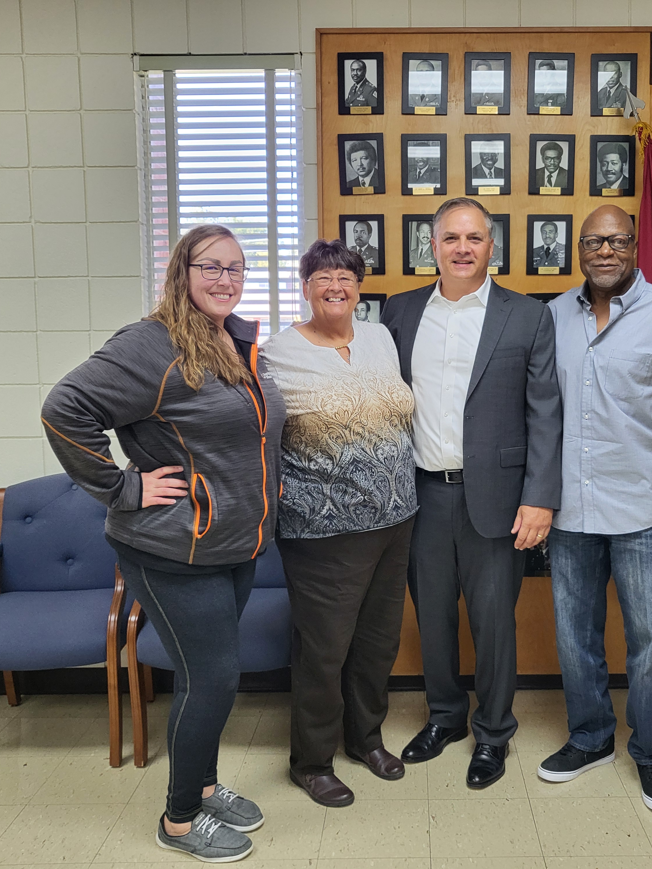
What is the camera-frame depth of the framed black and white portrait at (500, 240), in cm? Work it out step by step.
Edge pixels: (499, 213), (499, 274)
True span parallel to the image plane ≈ 23.9 cm
Span in the image = 274 − 213 = 61 px
Focal length ≈ 720 px
Depth = focal length × true span ÷ span in the image = 720 × 23.9 ÷ 61 = 282.1 cm
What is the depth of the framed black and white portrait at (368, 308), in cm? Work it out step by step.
Edge pixels: (355, 307), (383, 307)
True span parallel to the image plane ≈ 11.5 cm
Span in the image = 383 − 355 = 28 px
Depth = focal length × true span ÷ span in the image = 720 × 11.5 ÷ 28 = 295.7 cm
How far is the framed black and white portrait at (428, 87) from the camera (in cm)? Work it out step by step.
Edge pixels: (425, 52), (425, 114)
True span parallel to the image plane ≈ 23.9 cm
Span in the image = 114 − 52 = 62 px
Depth = focal length × true span ÷ span in the image = 720 × 23.9 ÷ 62 = 277.5 cm
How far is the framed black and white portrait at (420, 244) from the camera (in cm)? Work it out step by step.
Edge pixels: (420, 214), (420, 274)
True span parallel to the image plane ≈ 23.8 cm
Span in the image = 274 − 214 = 60 px
Depth = focal length × true span ÷ span in the image = 720 × 23.8 ÷ 60 = 285.6 cm
